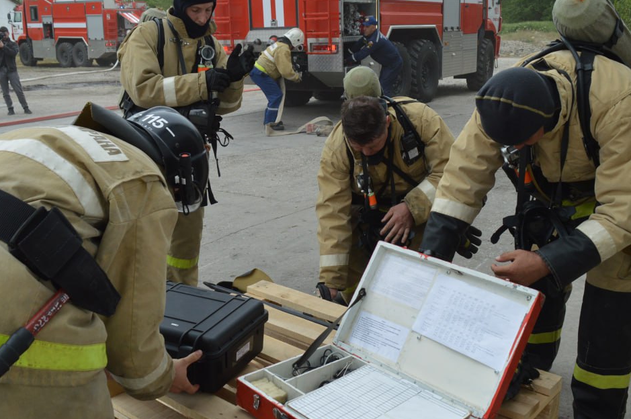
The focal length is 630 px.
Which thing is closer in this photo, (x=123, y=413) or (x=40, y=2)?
(x=123, y=413)

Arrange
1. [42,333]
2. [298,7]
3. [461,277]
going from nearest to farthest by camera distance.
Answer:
[42,333] < [461,277] < [298,7]

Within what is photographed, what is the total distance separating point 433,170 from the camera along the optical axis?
3.37 m

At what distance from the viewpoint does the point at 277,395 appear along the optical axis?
2039 mm

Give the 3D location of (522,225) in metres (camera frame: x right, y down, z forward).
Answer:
(0.84, 0.06, 2.58)

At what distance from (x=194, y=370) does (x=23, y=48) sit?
29.5 m

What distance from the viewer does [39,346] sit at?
147 cm

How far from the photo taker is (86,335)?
5.06 feet

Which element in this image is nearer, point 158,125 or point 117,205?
point 117,205

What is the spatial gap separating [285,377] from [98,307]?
0.91 m

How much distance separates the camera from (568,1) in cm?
251

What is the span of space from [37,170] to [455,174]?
166 cm

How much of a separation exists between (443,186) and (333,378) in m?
0.91

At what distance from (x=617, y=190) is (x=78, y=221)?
174 cm

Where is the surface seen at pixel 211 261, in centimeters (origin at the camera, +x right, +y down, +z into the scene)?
(-82, 41, 496)

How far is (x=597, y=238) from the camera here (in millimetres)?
2159

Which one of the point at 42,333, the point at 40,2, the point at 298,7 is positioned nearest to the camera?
the point at 42,333

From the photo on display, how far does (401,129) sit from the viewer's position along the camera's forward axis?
132 inches

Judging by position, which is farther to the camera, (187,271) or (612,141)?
(187,271)

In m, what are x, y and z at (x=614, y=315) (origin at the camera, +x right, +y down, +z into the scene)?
(1.17, 0.42, 2.49)

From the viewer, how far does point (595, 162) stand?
7.76ft

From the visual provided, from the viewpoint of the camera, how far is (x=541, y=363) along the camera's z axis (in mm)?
2968

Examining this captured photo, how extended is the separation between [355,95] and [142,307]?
2289mm
